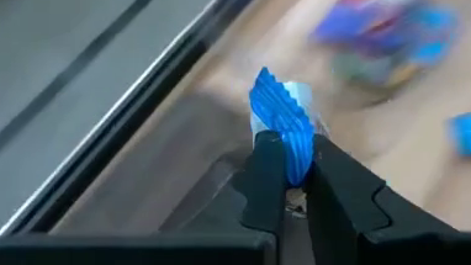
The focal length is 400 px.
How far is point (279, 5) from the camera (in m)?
0.398
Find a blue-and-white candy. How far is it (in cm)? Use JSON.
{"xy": [289, 142], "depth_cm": 9.8}
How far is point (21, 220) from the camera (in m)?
0.321
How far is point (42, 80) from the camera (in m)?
1.646
